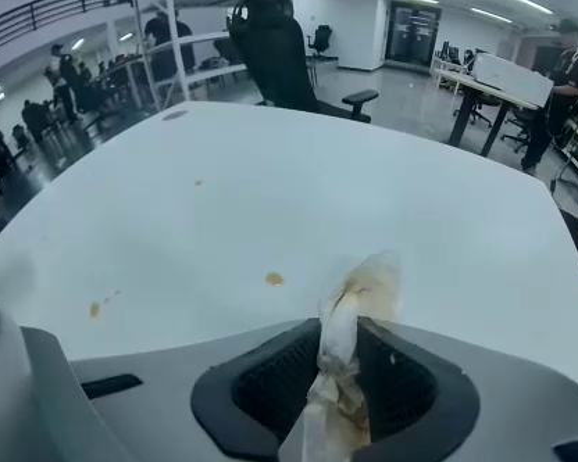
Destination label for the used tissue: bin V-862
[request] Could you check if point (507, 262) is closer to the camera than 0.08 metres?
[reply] nope
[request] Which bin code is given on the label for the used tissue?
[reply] V-862
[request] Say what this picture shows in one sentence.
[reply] A gripper holds a crumpled tissue above a white table with small brown stains, in a busy open office or lab.
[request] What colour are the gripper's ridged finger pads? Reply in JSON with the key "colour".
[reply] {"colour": "black"}
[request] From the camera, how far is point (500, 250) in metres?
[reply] 0.124
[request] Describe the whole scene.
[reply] A gripper holds a crumpled, stained tissue over a white table that has a few brownish spots on it. Behind the table is a large indoor workspace with black office chairs, desks and several people. The ceiling has bright strip lights.
